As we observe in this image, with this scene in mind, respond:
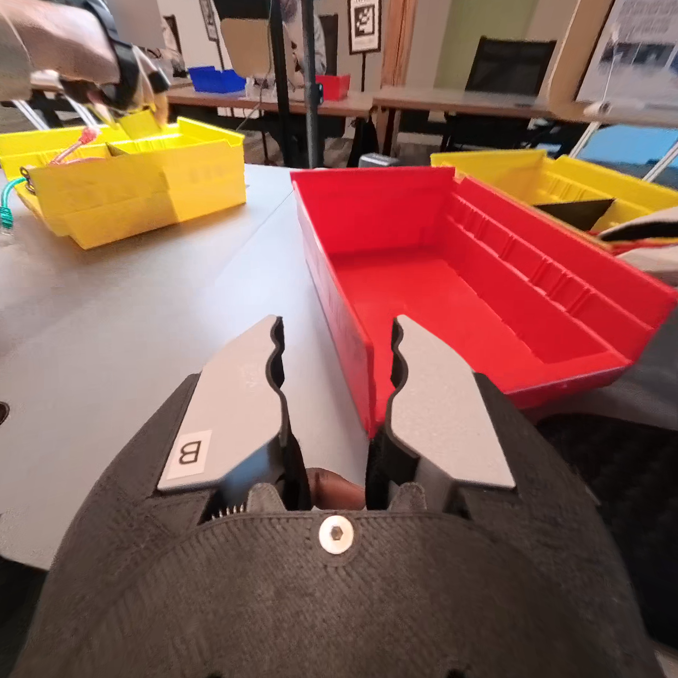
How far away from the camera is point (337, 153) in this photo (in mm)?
3232

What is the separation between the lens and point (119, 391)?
0.234m

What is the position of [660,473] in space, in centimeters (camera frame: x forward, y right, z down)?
(18.5, 21.0, 8.8)

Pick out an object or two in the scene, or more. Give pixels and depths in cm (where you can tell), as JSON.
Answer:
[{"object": "grey table", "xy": [147, 330], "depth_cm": 28.6}, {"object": "empty red bin", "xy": [367, 209], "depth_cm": 36.4}, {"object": "red cord", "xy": [73, 147]}, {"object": "green cord", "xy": [3, 206]}]

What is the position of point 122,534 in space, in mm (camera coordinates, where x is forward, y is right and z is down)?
(53, -40, 36)

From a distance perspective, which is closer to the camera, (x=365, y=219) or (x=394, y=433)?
(x=394, y=433)

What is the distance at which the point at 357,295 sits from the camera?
1.087 feet

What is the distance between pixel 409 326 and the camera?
4.54 inches

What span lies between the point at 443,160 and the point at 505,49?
2.252m

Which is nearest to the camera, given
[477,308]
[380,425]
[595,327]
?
[380,425]

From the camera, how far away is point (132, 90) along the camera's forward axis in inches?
13.38

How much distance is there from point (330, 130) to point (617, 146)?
168.20 inches

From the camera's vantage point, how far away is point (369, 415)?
0.591 feet

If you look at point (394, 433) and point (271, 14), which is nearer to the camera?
point (394, 433)

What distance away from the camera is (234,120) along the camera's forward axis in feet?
5.520

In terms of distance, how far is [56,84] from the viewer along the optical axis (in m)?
1.618

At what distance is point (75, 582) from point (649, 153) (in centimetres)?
578.0
